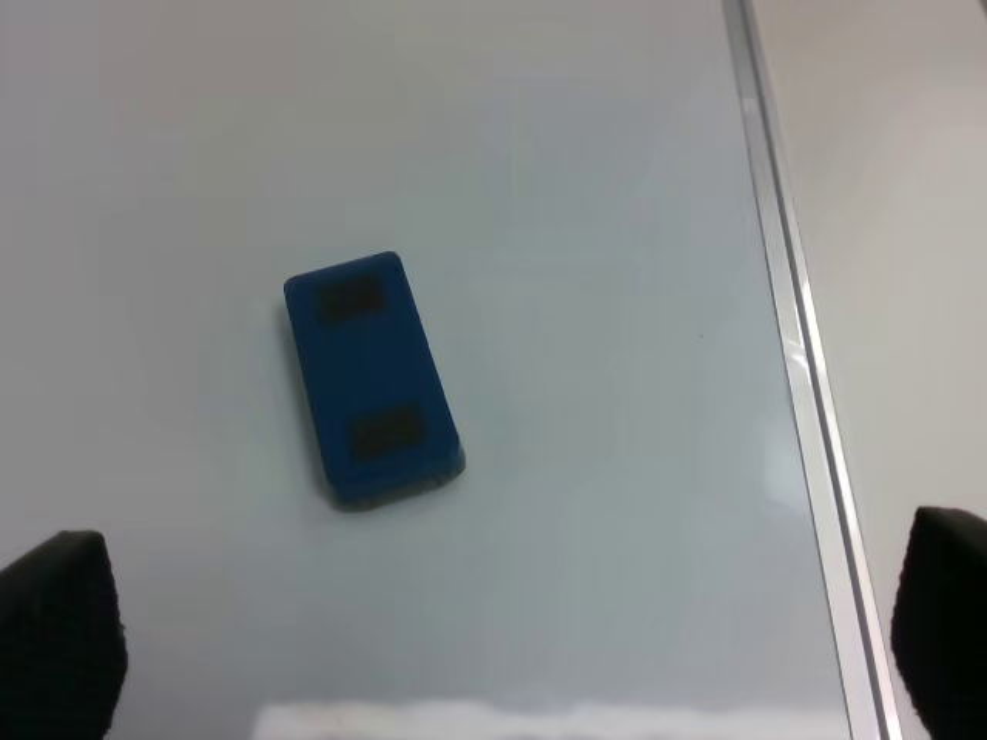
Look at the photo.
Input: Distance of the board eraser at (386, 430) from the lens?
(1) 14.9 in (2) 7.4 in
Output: 1
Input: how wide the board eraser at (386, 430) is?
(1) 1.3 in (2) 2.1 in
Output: 2
